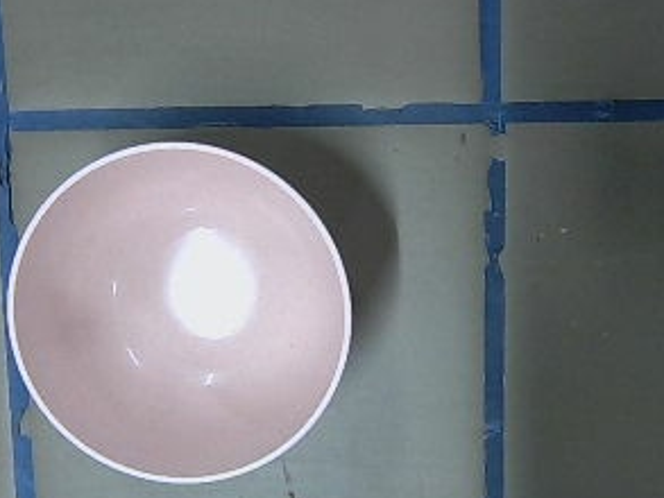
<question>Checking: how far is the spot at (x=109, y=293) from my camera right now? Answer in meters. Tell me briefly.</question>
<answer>Depth: 0.513 m.</answer>
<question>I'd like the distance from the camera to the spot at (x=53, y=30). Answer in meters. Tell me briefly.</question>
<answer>Depth: 0.514 m.</answer>
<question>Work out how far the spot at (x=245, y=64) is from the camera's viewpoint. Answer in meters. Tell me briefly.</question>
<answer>Depth: 0.507 m.</answer>
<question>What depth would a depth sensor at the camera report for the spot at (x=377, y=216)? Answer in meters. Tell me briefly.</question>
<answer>Approximately 0.511 m.</answer>
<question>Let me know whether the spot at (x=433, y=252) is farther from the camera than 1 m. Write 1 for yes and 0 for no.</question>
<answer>0</answer>
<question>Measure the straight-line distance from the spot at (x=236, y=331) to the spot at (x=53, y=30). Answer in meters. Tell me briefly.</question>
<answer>About 0.169 m apart.</answer>
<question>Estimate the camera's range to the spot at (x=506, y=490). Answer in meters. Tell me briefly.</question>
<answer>Close to 0.522 m.</answer>
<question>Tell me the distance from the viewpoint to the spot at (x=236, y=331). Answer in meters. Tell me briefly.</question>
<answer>It's 0.516 m away.</answer>
